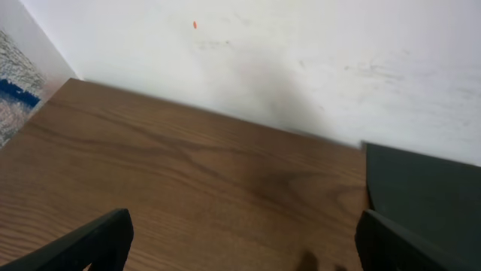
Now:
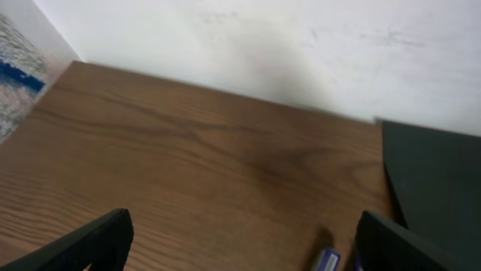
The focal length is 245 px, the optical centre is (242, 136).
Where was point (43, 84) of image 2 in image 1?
[38, 100]
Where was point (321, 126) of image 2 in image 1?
[308, 150]
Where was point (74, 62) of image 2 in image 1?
[70, 79]
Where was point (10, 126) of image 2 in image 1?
[1, 141]
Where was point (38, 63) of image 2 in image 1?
[35, 80]
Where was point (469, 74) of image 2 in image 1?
[444, 107]
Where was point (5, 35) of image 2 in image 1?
[5, 53]
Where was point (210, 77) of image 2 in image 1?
[203, 99]
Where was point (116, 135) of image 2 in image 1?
[107, 152]
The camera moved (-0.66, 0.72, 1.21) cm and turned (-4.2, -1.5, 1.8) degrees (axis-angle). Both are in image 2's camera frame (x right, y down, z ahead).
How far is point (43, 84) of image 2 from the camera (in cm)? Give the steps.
Same point in image 1: (38, 100)
Lens distortion: small
With the camera's turn undone = (38, 100) rotated by (4.2, 1.5, -1.8) degrees = (45, 89)
Disparity in y = 89 − 84 = 5 px, too small to triangulate
Depth ≈ 52.4 cm
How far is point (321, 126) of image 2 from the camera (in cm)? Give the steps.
Same point in image 1: (308, 150)
Lens distortion: small
With the camera's turn undone = (308, 150) rotated by (4.2, 1.5, -1.8) degrees = (315, 130)
Disparity in x = 315 − 321 = -6 px, too small to triangulate
Depth ≈ 43.8 cm
